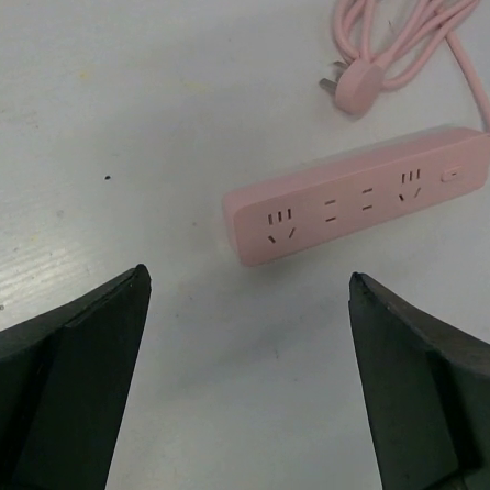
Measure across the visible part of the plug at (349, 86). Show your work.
True span ≈ 3.6 cm
Endpoints: (338, 108), (364, 61)
Apparent span = √((364 − 338)² + (108 − 61)²) = 54 px
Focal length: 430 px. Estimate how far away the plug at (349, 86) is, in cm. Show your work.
Distance = focal length × true span / apparent span = 430 × 3.6 / 54 = 28.7 cm
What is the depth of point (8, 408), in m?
0.069
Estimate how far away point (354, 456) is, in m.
0.296
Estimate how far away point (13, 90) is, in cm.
26.4
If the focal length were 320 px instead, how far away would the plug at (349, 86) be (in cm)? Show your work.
Distance = focal length × true span / apparent span = 320 × 3.6 / 54 = 21.3 cm
